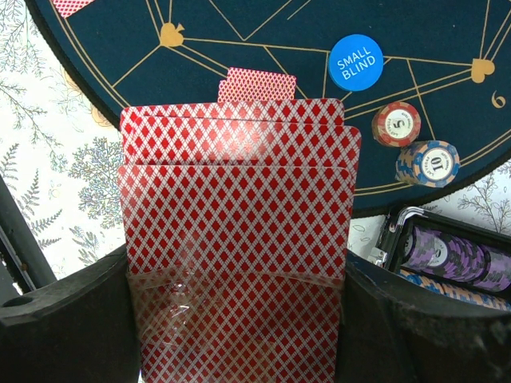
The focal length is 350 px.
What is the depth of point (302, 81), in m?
0.32
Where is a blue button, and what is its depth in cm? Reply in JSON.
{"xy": [357, 59], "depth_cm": 31.2}
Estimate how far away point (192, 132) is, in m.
0.10
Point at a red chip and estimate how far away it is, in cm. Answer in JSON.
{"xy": [397, 121], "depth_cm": 31.1}
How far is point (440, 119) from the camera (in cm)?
32.5
